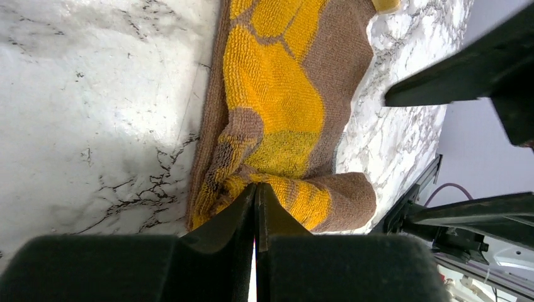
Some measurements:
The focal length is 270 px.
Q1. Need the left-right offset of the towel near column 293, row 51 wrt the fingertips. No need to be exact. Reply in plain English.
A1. Relative to the jaws, the side-to-side position of the towel is 2 cm to the right.

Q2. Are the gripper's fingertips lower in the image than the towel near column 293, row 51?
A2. Yes.

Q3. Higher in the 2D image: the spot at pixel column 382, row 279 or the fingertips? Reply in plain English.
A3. The fingertips are higher in the 2D image.

